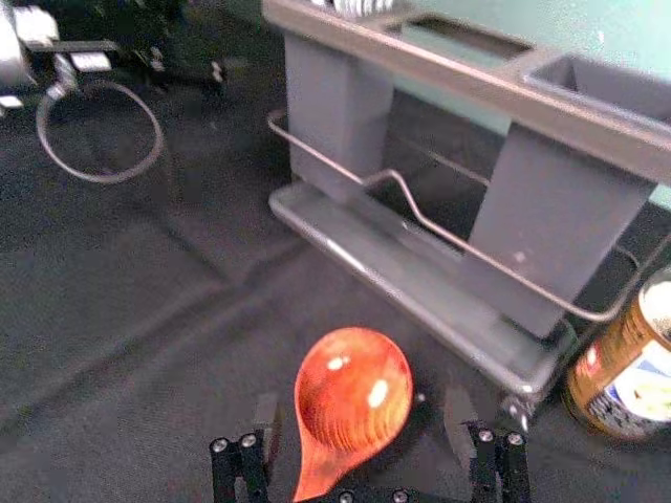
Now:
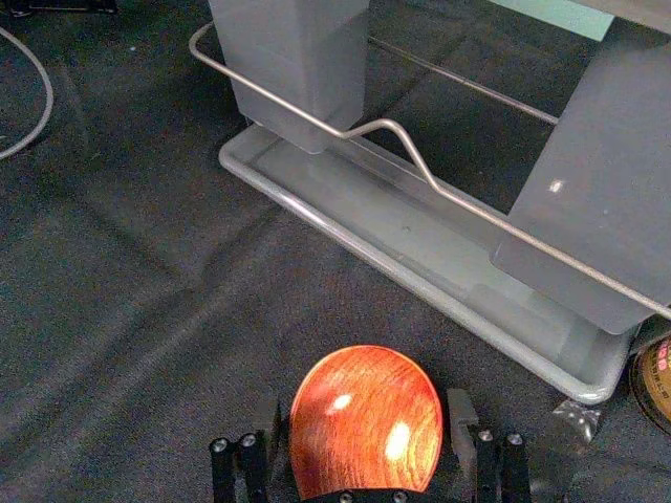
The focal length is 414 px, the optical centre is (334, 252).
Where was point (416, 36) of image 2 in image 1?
[425, 141]
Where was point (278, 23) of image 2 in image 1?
[331, 112]
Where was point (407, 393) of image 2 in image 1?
[388, 362]
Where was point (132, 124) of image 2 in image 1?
[205, 174]
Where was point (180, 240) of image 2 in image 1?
[231, 255]
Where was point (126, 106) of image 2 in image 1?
[202, 161]
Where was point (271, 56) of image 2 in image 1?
[322, 131]
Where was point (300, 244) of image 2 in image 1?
[321, 269]
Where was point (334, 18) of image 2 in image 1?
[367, 113]
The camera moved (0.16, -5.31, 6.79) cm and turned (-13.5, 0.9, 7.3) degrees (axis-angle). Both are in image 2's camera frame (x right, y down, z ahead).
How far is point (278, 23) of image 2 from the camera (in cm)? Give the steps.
Same point in image 1: (331, 112)
Lens distortion: small
Without the rotation = (331, 112) rotated by (13.5, -0.9, -7.3) degrees = (297, -6)
Shift in y = -6 - 23 = -29 px
Pixels from centre = -6 - 252 = -258 px
Depth = (focal length * move down - pixels from centre * move ahead) / shift = (414 * (-5.31) - (-258) * 6.79) / (-29) = (-2198.34 - (-1751.82)) / (-29) = -446.52 / (-29) = 15.4 cm
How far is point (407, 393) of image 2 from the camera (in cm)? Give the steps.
Same point in image 1: (388, 362)
Lens distortion: small
Without the rotation = (388, 362) rotated by (13.5, -0.9, -7.3) degrees = (387, 255)
Shift in y = 255 - 393 = -138 px
Pixels from centre = 255 - 252 = 3 px
Depth = (focal length * move down - pixels from centre * move ahead) / shift = (414 * (-5.31) - 3 * 6.79) / (-138) = (-2198.34 - 20.37) / (-138) = -2218.71 / (-138) = 16.1 cm
